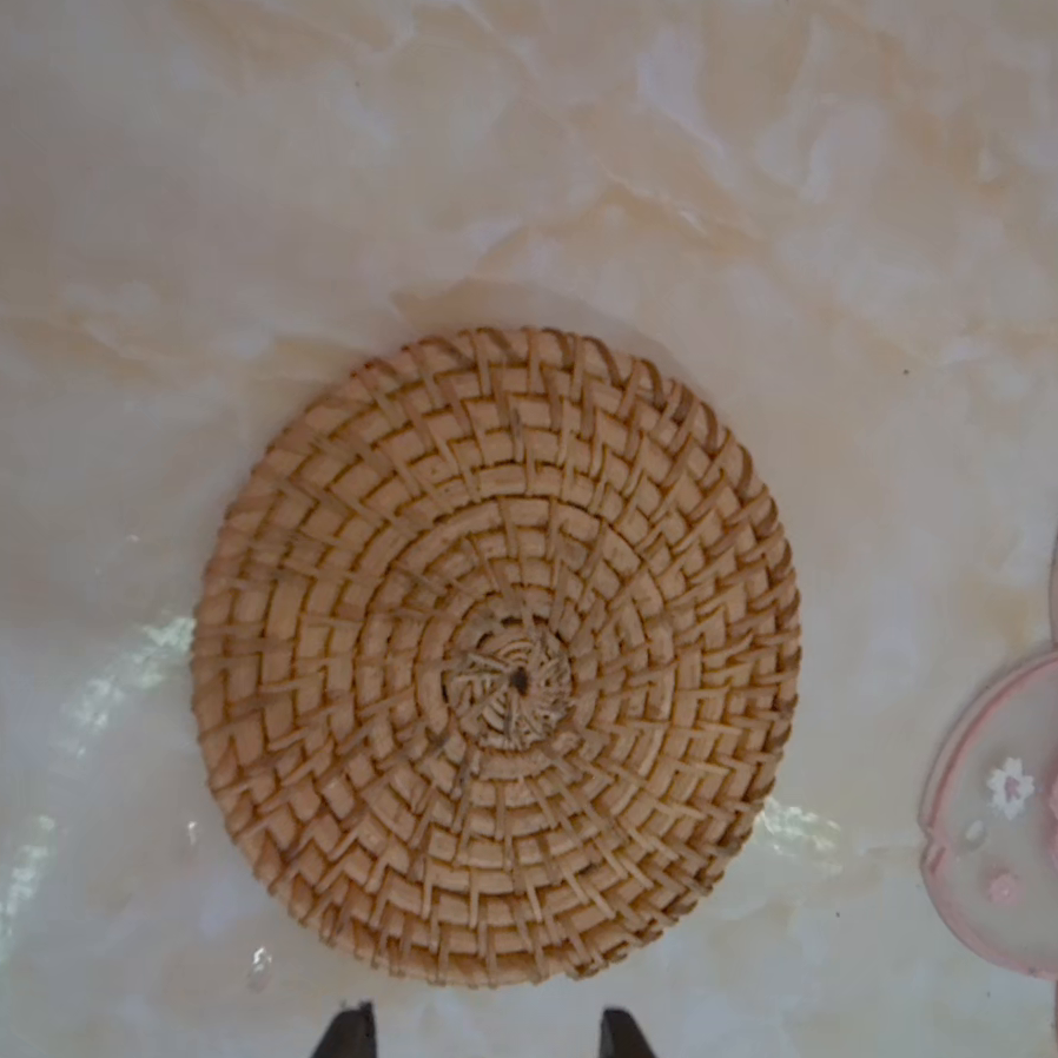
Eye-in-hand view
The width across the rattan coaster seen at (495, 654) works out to 0.107 meters.
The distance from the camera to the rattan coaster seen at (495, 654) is 0.137 meters.
